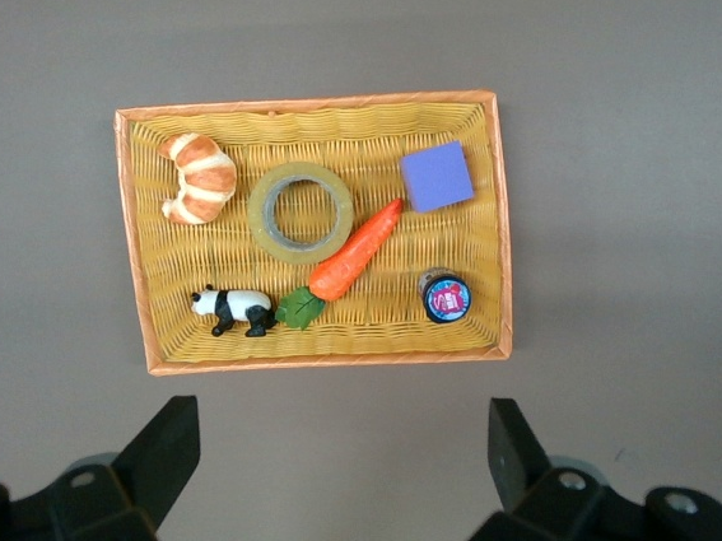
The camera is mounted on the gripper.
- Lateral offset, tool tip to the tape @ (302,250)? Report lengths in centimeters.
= left 6.8
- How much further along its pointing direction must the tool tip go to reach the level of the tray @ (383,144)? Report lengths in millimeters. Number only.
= 414
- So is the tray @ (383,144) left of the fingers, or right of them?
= right
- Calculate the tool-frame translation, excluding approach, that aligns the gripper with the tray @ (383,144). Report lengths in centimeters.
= right 2.0, then up 13.7
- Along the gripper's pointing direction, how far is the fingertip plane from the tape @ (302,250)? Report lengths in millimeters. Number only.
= 372
